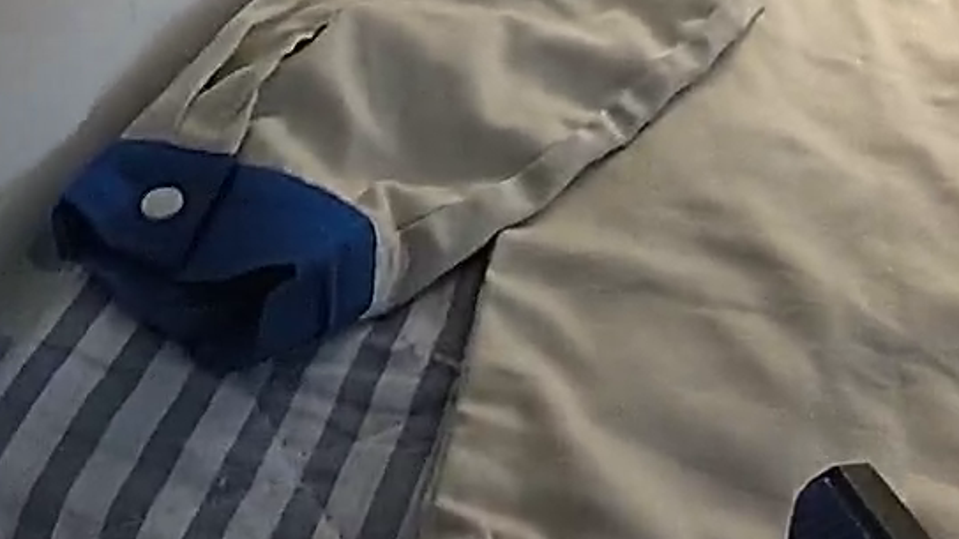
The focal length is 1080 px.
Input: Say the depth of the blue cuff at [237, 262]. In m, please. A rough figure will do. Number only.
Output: 0.35
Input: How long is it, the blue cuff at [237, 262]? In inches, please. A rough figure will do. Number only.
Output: 4
